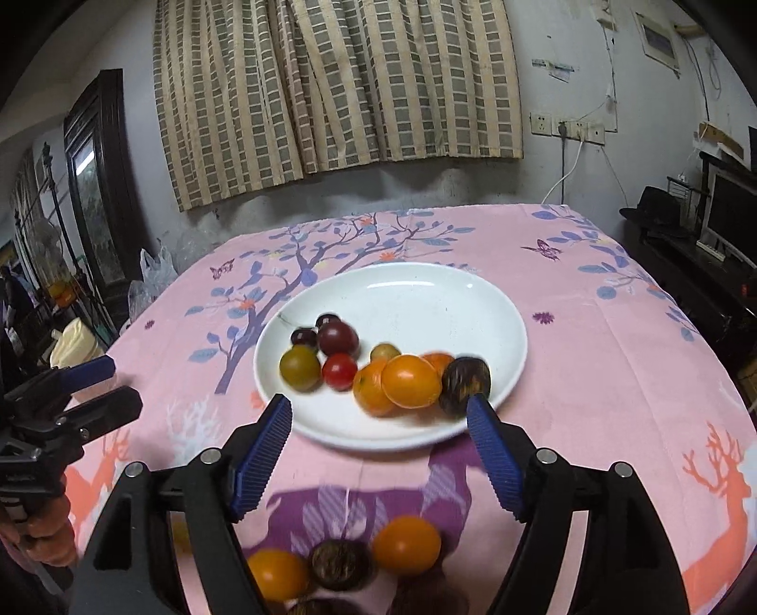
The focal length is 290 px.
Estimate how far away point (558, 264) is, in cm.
37.1
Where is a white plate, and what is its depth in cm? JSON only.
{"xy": [421, 308], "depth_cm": 33.1}
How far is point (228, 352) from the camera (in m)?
0.321
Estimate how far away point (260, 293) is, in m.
0.429
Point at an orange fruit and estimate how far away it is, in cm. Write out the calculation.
Location: (411, 381)
Edges: (381, 381), (440, 381)
Size in pixels = 440 - 381 = 59 px
Physical size ≈ 3.8 cm
Distance = focal length * physical size / size in pixels = 290 * 3.8 / 59 = 18.7 cm
